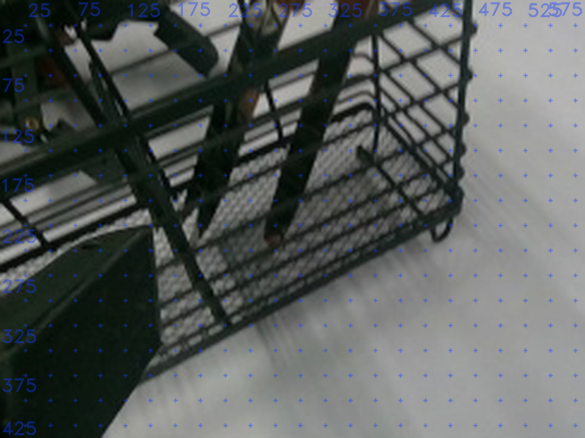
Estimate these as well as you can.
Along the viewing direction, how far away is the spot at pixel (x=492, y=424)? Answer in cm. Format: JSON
{"value_cm": 18.4}

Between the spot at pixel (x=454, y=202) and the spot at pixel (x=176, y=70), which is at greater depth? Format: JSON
{"value": "spot at pixel (x=176, y=70)"}

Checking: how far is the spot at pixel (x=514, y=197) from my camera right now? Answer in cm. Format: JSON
{"value_cm": 24.0}

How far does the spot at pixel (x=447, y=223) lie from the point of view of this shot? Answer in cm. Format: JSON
{"value_cm": 23.4}

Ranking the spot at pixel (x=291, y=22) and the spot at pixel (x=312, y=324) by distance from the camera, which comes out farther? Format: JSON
{"value": "spot at pixel (x=291, y=22)"}

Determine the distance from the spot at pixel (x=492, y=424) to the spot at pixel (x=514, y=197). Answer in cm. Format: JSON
{"value_cm": 10.7}

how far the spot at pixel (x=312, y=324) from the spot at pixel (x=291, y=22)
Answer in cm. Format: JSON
{"value_cm": 23.6}

